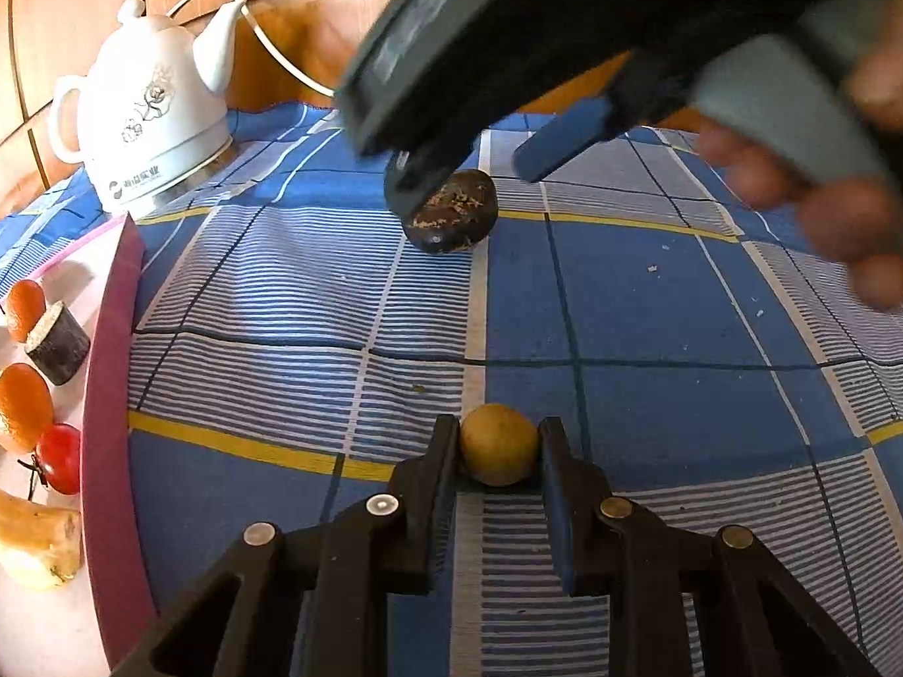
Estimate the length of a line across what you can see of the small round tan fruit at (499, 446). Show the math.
True size: about 2.3 cm
Opposite edges: (499, 404), (499, 486)
Size in the image = 486 - 404 = 82 px
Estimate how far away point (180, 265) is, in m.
0.173
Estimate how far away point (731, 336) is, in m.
0.164
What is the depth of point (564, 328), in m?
0.162
